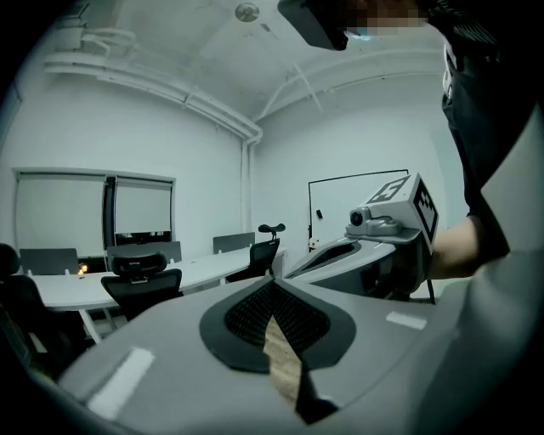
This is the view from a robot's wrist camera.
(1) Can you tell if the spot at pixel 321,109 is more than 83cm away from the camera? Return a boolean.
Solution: True
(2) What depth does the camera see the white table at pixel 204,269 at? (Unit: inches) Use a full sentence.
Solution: The estimated depth of the white table at pixel 204,269 from the camera is 45.7in.
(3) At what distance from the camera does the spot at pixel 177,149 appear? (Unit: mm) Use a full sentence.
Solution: The estimated depth of the spot at pixel 177,149 from the camera is 1373mm.
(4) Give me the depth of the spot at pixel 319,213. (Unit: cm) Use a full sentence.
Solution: The distance from the camera to the spot at pixel 319,213 is 159.5cm.
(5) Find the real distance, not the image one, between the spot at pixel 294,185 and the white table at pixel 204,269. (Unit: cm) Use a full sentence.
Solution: The spot at pixel 294,185 and the white table at pixel 204,269 are 172.6cm apart.
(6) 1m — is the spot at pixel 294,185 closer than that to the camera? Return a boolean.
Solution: False
